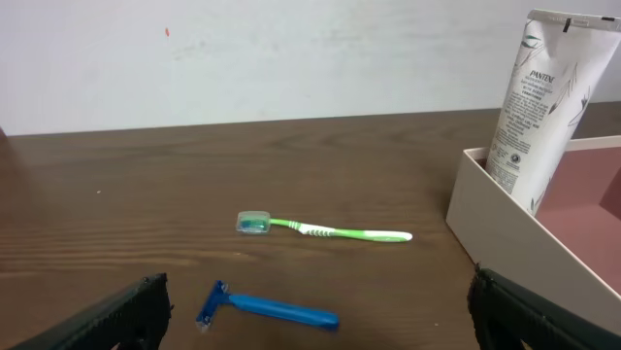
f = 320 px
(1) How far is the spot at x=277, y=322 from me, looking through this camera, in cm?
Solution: It's 25.9 cm away.
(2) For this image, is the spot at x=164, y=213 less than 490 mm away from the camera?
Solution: Yes
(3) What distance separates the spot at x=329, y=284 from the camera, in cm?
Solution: It's 29.0 cm away.
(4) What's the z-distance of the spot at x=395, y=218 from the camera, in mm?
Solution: It's 362 mm away.
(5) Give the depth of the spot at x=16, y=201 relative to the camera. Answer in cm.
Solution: Somewhere near 40.8 cm.
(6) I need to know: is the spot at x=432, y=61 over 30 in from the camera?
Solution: No
